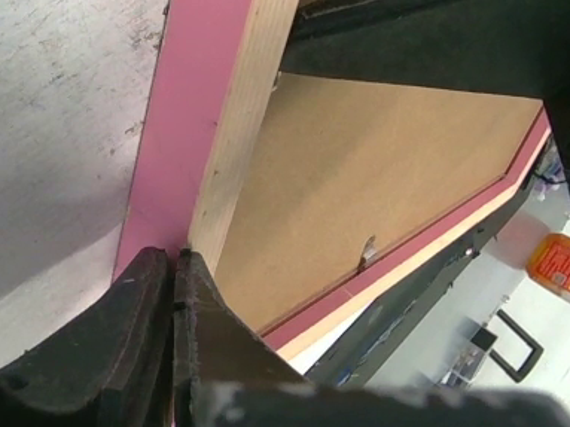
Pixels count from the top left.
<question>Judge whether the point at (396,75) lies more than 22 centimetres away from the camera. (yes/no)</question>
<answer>no</answer>
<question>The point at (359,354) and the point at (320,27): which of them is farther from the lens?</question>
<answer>point at (359,354)</answer>
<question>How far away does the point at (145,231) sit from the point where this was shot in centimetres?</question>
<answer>15.1</answer>
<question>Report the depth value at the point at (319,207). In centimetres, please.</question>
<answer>22.7</answer>
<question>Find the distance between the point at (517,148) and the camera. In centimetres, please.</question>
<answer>42.3</answer>
